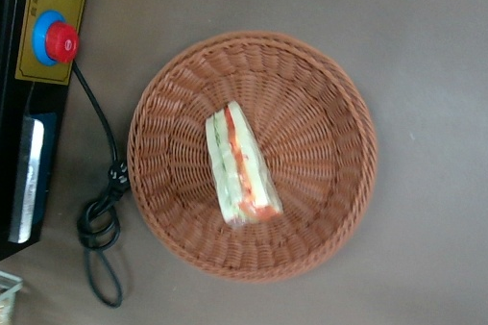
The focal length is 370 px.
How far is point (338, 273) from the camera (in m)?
0.52
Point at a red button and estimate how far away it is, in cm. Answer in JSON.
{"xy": [60, 43], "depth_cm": 39.9}
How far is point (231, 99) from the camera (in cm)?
45.5
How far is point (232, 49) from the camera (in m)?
0.41
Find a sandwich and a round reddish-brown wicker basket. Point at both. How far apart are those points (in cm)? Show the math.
Sandwich: pixel (240, 165), depth ≈ 39.1 cm
Round reddish-brown wicker basket: pixel (341, 103), depth ≈ 41.4 cm
Offset across the image ≈ 13.3 cm
Depth offset = 41.4 − 39.1 = 2.3 cm
Distance = √(offset across the image² + depth offset²) = √(13.3² + 2.3²) = 13.5 cm
